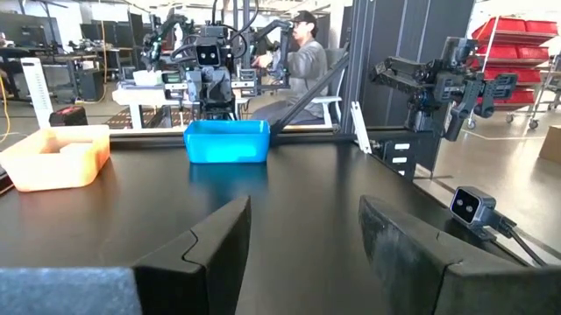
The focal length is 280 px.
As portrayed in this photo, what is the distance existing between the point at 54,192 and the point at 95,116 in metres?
4.256

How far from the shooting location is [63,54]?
4125 millimetres

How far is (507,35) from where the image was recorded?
386.2cm

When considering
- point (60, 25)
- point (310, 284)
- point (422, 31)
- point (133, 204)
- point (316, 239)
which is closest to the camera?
point (310, 284)

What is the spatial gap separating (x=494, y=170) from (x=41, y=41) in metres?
6.053

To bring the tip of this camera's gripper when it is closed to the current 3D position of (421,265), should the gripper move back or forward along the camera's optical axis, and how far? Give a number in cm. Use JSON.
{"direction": "back", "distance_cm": 4.1}

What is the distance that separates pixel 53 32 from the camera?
403.7cm

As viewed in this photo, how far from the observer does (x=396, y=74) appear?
95.1 cm

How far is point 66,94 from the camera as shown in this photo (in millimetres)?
4273

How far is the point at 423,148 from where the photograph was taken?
906 mm

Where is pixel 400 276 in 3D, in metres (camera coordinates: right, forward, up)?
(0.032, 0.077, -0.032)

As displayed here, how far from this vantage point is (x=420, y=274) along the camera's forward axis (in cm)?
6.9

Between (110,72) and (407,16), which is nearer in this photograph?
(407,16)

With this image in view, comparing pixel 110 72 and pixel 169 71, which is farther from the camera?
pixel 110 72

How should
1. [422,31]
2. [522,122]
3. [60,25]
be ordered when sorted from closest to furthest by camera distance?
[422,31] < [60,25] < [522,122]

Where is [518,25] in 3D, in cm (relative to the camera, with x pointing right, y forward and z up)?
(324.2, 385.6, 184.7)

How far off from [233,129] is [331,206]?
13.79 inches

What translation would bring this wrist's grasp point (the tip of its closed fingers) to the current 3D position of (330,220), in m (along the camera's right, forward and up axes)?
(0.062, 0.313, -0.070)

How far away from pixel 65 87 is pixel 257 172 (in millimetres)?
5025

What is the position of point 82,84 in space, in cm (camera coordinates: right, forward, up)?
(-306.4, 431.6, 116.6)

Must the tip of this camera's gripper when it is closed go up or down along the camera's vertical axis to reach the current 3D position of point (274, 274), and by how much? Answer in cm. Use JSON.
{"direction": "down", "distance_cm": 10.8}

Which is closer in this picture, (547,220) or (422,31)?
(547,220)

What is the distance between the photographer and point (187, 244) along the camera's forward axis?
6.6 centimetres

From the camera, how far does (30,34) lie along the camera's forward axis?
397.0 centimetres

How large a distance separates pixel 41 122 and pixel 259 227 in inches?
174.10

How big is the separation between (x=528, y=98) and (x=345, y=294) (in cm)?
575.6

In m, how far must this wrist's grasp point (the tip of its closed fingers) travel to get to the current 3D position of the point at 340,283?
0.233
